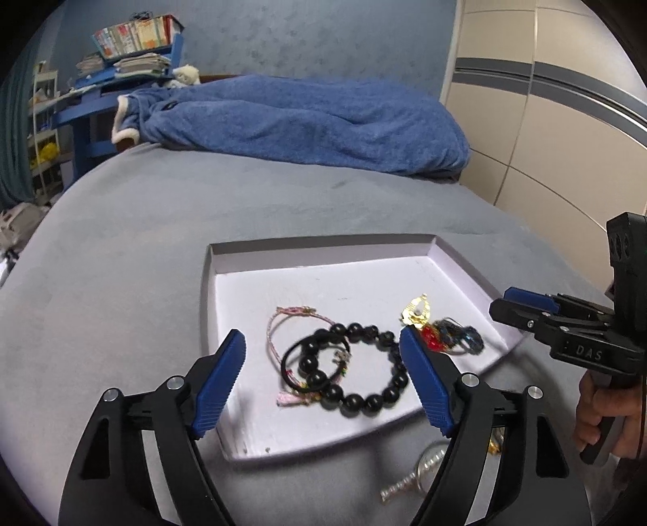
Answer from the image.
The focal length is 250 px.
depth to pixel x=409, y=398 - 6.4 inches
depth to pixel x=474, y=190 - 55.6 inches
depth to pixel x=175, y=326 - 7.1 inches
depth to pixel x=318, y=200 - 17.7 inches
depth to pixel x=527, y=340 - 9.0 inches
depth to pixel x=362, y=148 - 31.9 inches
